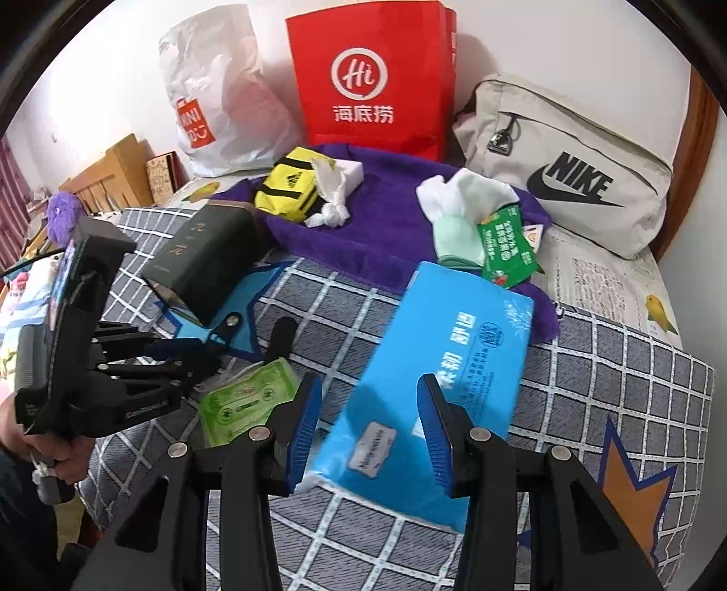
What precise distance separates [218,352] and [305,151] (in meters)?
0.260

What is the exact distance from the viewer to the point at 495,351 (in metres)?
0.146

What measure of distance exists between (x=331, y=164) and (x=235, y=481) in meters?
0.342

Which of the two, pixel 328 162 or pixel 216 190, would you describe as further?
pixel 216 190

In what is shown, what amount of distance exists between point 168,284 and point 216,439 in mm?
136

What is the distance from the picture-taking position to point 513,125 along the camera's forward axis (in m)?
0.269

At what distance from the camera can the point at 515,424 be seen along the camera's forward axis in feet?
0.561

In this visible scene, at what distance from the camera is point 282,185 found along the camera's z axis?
30.6cm

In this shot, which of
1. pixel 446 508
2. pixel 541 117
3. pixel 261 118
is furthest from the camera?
pixel 261 118

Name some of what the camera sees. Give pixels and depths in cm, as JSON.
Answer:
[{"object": "red bag", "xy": [373, 77], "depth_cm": 28.5}, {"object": "beige Nike bag", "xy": [568, 168], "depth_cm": 25.0}, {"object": "white plastic bag", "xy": [218, 100], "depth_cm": 28.7}, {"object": "blue tissue pack", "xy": [436, 355], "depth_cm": 14.8}, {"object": "green pack", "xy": [246, 400], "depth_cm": 16.4}]

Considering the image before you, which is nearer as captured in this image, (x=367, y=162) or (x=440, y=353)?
(x=440, y=353)

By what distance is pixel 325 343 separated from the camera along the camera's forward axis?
0.223m

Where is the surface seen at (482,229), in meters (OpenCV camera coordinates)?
(0.121, -0.086, 0.273)

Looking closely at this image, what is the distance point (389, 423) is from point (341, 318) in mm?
124

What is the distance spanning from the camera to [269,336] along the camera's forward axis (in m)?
0.229

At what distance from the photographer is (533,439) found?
0.163m

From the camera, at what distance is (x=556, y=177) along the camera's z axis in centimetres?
26.3

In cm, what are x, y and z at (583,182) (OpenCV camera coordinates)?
(27.0, -15.9, 24.8)
